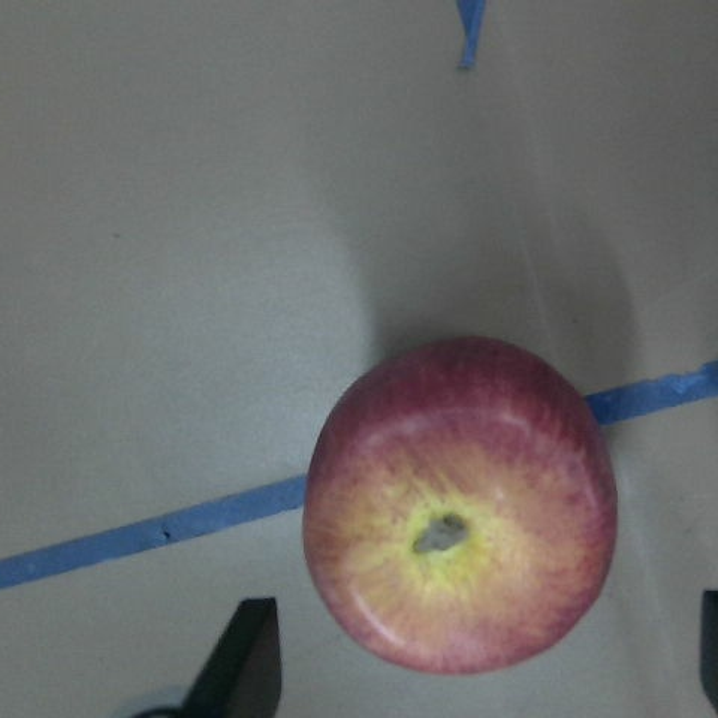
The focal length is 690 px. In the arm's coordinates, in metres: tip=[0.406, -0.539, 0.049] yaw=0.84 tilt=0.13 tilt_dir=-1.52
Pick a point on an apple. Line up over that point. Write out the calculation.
Apple: at (458, 530)
Going straight down, the gripper lands at: (486, 614)
Offset right in the picture ≈ -0.005 m
Offset up in the picture ≈ 0.028 m
Picture right, in the arm's axes = (cos(yaw), sin(yaw)) = (cos(0.84), sin(0.84)) = (0.667, 0.745)
Picture up, in the arm's axes = (-sin(yaw), cos(yaw)) = (-0.745, 0.667)
Move = offset right * picture right + offset up * picture up = -0.005 * (0.667, 0.745) + 0.028 * (-0.745, 0.667) = (-0.024, 0.015) m
Target = tip + move = (0.406, -0.539) + (-0.024, 0.015) = (0.382, -0.524) m
Length of the move = sqrt((-0.024)^2 + 0.015^2) = 0.028 m
Lined up before the move (within 0.02 m)? 0.028 >= 0.02, so no
